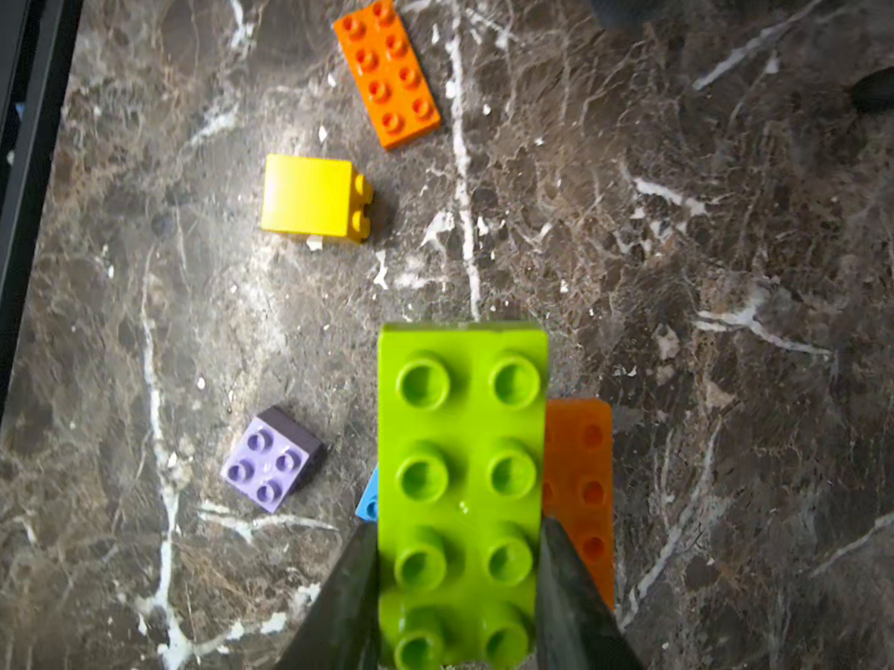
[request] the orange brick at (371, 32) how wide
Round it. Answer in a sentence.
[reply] The true width of the orange brick at (371, 32) is 0.03 metres.
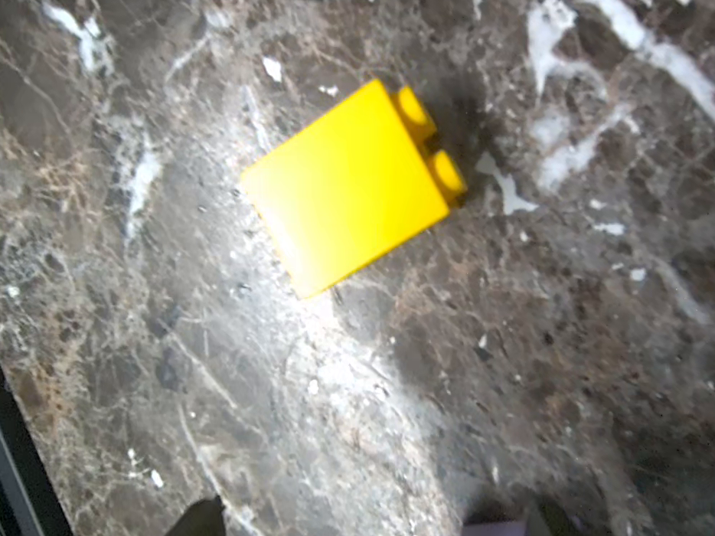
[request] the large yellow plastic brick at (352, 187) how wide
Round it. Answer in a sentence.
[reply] The true width of the large yellow plastic brick at (352, 187) is 0.04 metres.
